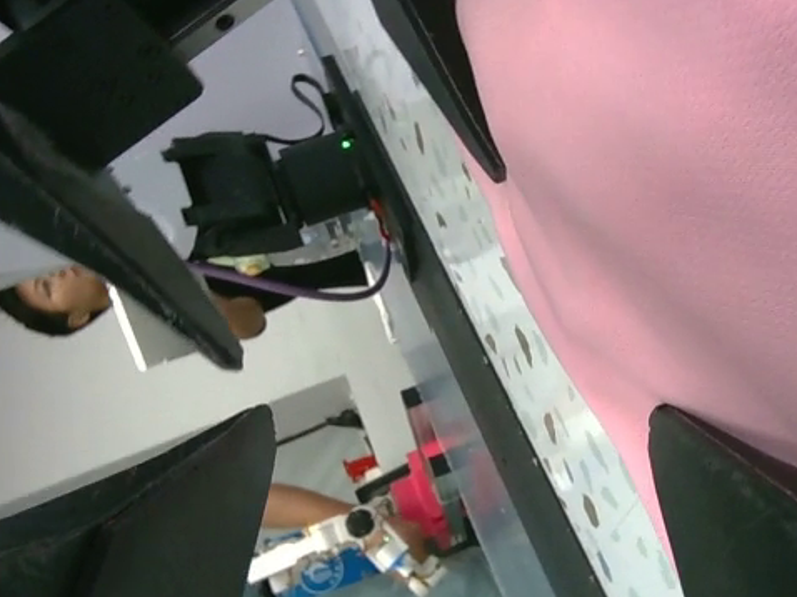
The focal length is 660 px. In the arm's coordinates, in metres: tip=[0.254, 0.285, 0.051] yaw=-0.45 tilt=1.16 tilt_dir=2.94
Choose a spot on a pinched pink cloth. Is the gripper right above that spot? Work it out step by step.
Pinched pink cloth: pixel (739, 117)
Spot straight below the gripper: (613, 355)
Gap right in the image ≈ -0.001 m
Gap up in the image ≈ 0.073 m
Image right, in the arm's axes = (cos(yaw), sin(yaw)) = (cos(-0.45), sin(-0.45)) = (0.900, -0.435)
Image up, in the arm's axes = (-sin(yaw), cos(yaw)) = (0.435, 0.900)
Move = gap right × image right + gap up × image up = -0.001 × (0.900, -0.435) + 0.073 × (0.435, 0.900) = (0.031, 0.066) m
New position = tip + move = (0.254, 0.285) + (0.031, 0.066) = (0.285, 0.351) m
Length of the move = √(0.031² + 0.066²) = 0.073 m
Lined up (within 0.02 m)? 0.073 ≥ 0.02, so no
